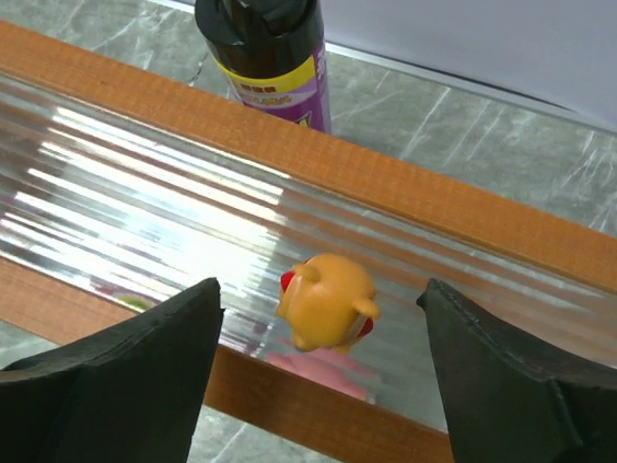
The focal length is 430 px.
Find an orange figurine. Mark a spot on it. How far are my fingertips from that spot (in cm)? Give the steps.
Where the fingertips would meet: pixel (322, 289), depth ~ 14.9 cm
Orange figurine: pixel (330, 310), depth ~ 10.6 cm
Ahead = object depth - fingertip depth = 10.6 - 14.9 = -4.3 cm
Right of the fingertips ~ 0.4 cm
Down from the fingertips ~ 0.0 cm
Total distance = sqrt(ahead**2 + right**2 + down**2) = sqrt((-4.3)**2 + 0.4**2 + 0.0**2) = 4.3 cm
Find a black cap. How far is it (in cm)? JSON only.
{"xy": [259, 22], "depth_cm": 19.1}
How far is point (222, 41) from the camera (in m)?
0.207
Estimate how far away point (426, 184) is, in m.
0.155
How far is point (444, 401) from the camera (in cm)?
12.4
